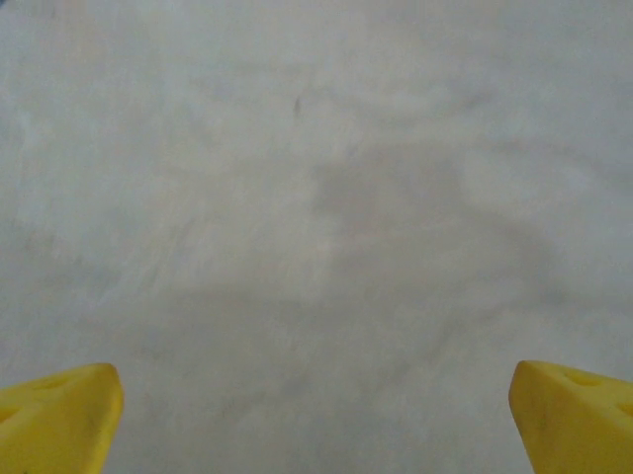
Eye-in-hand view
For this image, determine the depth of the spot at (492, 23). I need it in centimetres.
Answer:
24.1 centimetres
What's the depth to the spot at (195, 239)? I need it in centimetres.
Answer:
17.4 centimetres
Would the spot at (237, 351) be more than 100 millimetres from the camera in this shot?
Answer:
yes
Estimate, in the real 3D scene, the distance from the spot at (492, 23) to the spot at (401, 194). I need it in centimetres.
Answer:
14.8 centimetres
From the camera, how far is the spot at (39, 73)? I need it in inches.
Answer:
9.4 inches
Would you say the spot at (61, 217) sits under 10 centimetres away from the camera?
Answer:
no
